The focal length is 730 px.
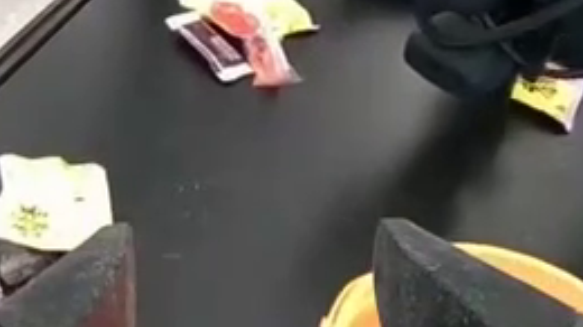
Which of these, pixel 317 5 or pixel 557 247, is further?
pixel 317 5

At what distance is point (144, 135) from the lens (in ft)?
1.640

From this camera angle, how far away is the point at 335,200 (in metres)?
0.499

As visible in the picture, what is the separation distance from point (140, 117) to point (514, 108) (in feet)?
0.981

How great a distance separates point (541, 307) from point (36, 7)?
1.949 m

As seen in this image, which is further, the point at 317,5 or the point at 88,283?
the point at 317,5

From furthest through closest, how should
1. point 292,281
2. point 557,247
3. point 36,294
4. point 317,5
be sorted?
point 317,5 > point 557,247 > point 292,281 > point 36,294

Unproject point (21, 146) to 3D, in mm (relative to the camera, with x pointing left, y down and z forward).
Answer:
(181, -11, 466)

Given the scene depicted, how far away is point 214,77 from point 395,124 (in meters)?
0.141

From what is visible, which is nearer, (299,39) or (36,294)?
(36,294)

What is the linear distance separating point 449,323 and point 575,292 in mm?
276

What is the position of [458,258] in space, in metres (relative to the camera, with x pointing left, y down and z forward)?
(-0.020, 0.012, 0.095)

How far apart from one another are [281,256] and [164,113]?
141mm

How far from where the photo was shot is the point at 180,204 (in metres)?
0.465

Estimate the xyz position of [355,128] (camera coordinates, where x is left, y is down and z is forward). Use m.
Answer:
(-0.044, -0.026, 0.552)

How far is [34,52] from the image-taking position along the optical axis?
1.756 feet

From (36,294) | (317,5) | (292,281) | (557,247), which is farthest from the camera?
(317,5)

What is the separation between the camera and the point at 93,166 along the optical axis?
463 millimetres

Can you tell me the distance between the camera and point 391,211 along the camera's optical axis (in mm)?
502

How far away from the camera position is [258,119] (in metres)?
0.537

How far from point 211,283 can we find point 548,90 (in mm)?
340

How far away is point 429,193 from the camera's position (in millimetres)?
522

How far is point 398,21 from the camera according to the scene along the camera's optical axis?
66.4 centimetres
